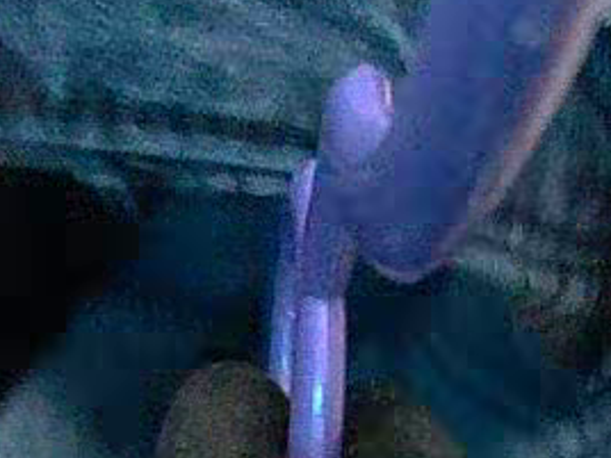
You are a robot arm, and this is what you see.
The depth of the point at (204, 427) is 2.9 inches.
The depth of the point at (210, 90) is 4.2 inches.
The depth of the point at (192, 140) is 4.2 inches.
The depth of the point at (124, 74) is 4.1 inches.
